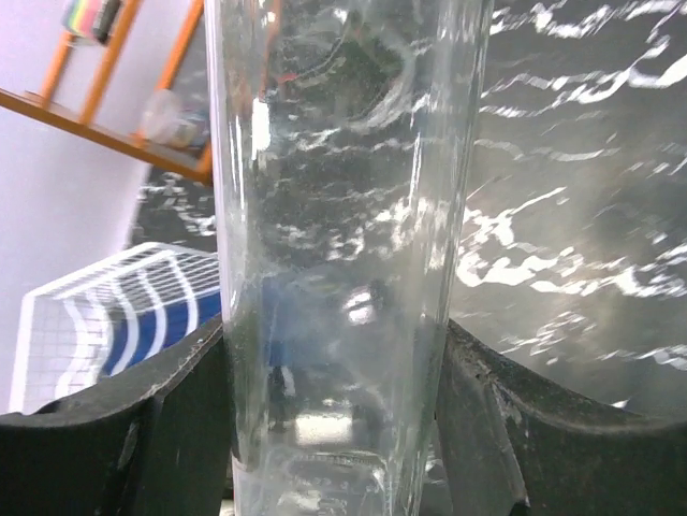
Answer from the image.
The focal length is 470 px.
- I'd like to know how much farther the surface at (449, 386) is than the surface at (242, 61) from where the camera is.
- Approximately 3.8 cm
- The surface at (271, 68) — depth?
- Approximately 8.0 cm
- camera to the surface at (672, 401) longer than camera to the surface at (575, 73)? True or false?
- False
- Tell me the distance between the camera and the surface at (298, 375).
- Approximately 10.4 cm
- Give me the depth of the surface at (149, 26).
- Approximately 63.1 cm
